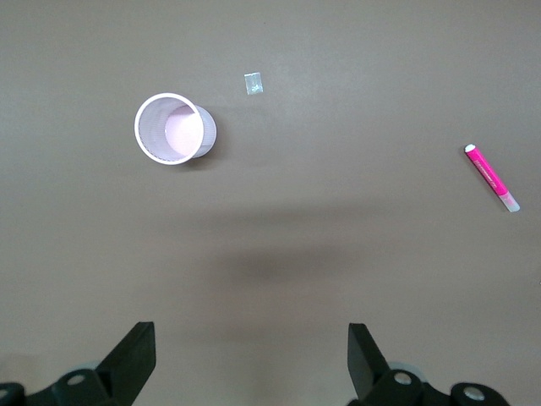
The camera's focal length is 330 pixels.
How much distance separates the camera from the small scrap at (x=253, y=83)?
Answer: 50.0 cm
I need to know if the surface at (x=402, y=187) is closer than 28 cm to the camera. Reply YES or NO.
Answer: NO
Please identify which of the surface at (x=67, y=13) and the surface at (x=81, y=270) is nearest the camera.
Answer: the surface at (x=67, y=13)
